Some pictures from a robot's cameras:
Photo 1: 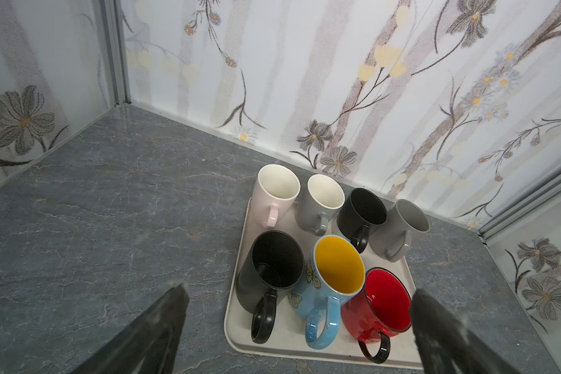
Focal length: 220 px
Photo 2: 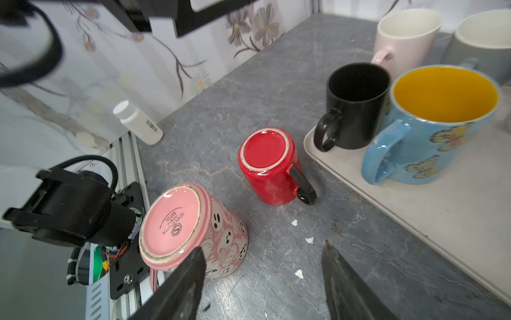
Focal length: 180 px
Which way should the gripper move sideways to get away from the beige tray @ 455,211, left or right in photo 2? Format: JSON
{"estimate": "left"}
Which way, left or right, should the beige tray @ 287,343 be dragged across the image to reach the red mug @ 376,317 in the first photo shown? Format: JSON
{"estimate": "right"}
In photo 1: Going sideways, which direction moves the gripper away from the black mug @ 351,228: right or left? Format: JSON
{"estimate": "left"}
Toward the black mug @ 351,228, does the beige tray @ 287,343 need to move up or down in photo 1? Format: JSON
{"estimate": "up"}
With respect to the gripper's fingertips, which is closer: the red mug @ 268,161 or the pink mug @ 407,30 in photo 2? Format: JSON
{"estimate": "red mug"}
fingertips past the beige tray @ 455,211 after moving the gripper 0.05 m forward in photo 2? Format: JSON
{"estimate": false}
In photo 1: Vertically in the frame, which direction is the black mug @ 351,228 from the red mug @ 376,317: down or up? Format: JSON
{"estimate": "up"}
